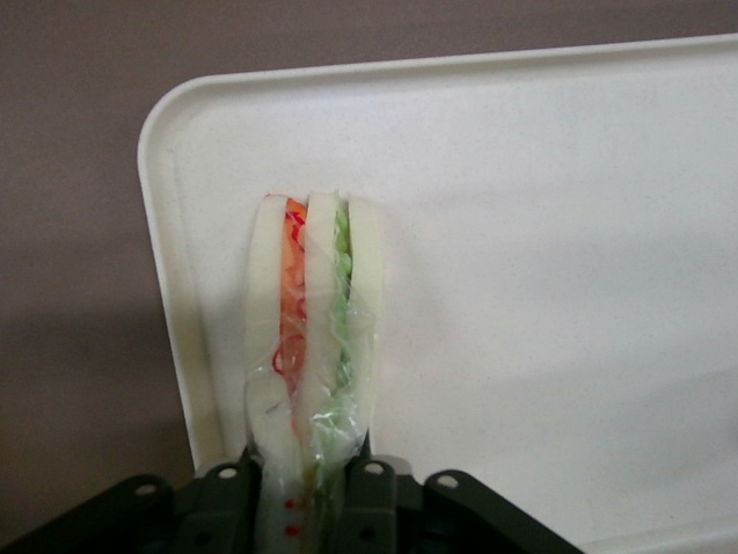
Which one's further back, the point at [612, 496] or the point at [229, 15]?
The point at [612, 496], it's more distant.

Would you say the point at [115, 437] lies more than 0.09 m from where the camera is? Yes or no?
Yes

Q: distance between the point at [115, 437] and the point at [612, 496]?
Around 0.25 m, point to point.

